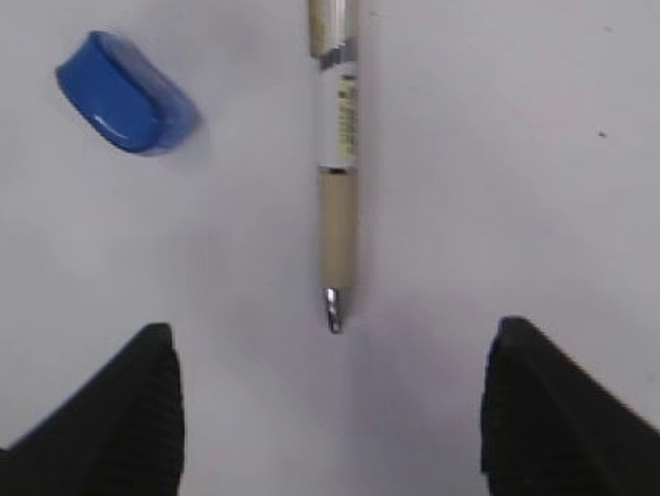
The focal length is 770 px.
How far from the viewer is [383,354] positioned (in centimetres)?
26.7

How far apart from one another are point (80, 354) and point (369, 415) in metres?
0.102

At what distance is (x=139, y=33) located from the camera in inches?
9.63

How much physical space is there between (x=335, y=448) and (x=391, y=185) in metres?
0.094

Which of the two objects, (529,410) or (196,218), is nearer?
(529,410)

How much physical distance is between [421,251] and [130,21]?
0.121 meters

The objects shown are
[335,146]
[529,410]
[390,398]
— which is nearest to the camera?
[529,410]

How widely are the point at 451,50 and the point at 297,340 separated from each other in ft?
0.360

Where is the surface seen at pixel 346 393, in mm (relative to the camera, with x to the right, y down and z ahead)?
(6, 50, 270)

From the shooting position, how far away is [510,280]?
26.0cm

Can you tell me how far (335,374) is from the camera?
26.9 centimetres

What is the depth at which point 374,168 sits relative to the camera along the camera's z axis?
0.829 feet

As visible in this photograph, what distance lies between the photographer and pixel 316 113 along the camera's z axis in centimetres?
24.7

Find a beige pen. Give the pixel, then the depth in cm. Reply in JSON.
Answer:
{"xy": [333, 132], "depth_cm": 24.0}

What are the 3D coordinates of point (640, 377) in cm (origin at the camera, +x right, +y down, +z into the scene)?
(10.5, 4.4, 26.6)

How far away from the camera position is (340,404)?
0.271m

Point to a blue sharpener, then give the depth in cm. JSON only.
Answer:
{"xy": [125, 93], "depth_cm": 21.3}

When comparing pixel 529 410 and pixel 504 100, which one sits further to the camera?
pixel 504 100

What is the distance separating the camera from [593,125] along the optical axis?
0.812ft
